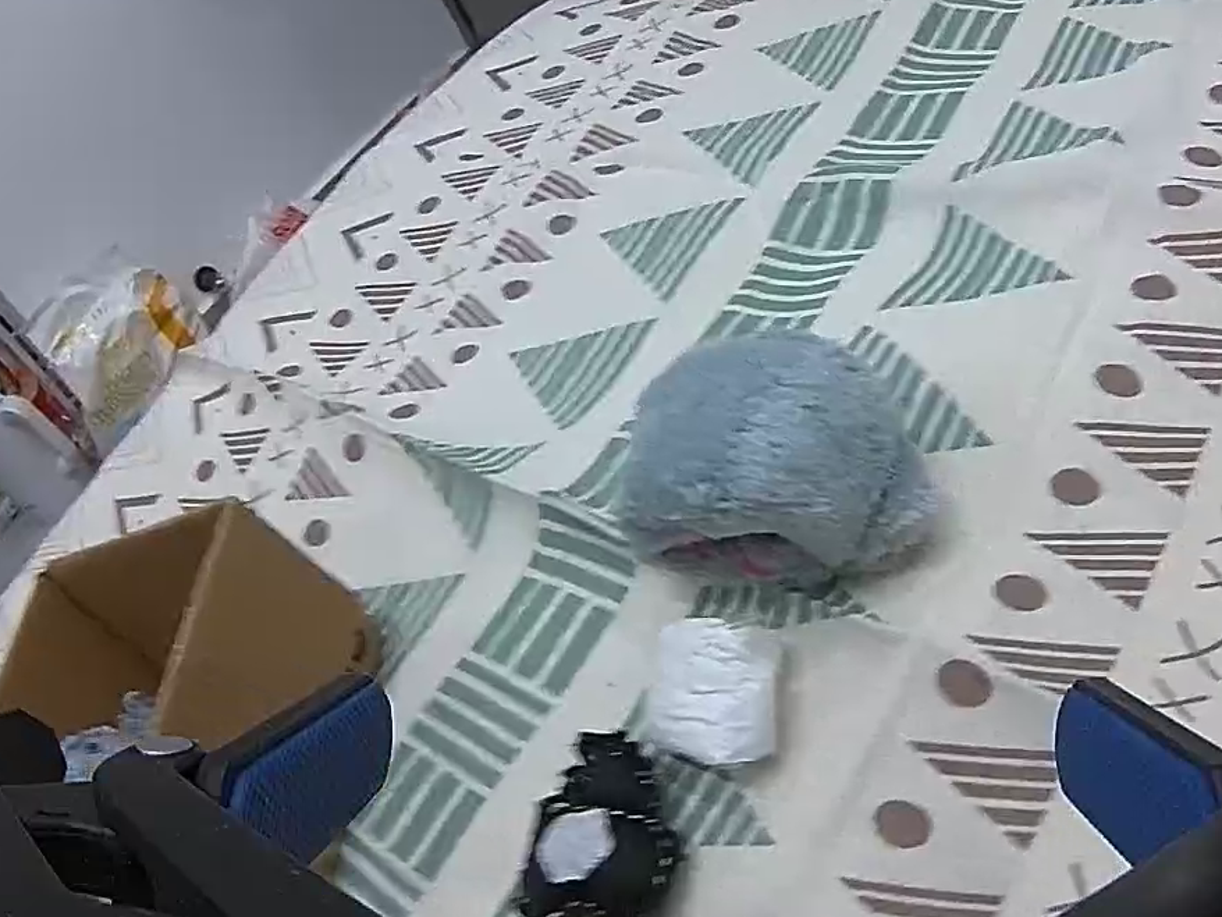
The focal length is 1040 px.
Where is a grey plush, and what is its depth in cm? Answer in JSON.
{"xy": [770, 440], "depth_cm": 29.8}
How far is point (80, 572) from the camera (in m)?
0.403
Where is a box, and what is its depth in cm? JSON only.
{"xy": [205, 617], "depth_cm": 32.5}
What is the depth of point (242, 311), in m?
0.644
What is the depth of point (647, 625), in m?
0.365
